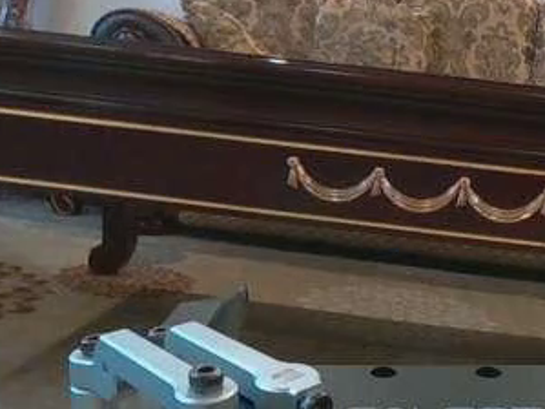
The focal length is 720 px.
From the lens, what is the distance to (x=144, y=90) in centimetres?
95.2

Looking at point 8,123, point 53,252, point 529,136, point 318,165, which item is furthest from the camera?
point 53,252

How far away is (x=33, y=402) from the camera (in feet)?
3.576

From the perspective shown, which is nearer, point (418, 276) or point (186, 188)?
point (186, 188)

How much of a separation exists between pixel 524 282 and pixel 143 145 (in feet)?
4.604

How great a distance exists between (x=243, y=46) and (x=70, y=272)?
914 mm

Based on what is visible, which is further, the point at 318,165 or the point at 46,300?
the point at 46,300

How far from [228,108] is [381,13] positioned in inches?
67.48

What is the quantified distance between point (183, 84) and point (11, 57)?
0.750 ft

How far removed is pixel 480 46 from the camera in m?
2.534

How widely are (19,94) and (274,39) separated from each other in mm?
1751

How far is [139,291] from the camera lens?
1644mm

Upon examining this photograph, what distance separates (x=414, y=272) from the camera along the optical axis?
2008mm

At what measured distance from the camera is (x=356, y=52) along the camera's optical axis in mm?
2415

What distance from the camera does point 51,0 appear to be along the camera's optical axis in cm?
317.4

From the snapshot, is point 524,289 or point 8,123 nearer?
point 8,123

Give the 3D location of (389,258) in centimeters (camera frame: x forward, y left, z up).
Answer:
(212.1, -34.8, -15.9)

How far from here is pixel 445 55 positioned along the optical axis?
2.552m

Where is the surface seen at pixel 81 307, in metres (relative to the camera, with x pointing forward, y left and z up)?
(1.514, 0.372, -0.200)

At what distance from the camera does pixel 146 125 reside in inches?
37.95

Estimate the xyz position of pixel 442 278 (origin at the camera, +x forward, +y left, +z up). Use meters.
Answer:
(1.985, -0.476, -0.207)

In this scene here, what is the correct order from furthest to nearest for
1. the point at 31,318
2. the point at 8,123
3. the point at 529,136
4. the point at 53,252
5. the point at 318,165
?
1. the point at 53,252
2. the point at 31,318
3. the point at 8,123
4. the point at 318,165
5. the point at 529,136

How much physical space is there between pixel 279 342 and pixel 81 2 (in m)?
2.247
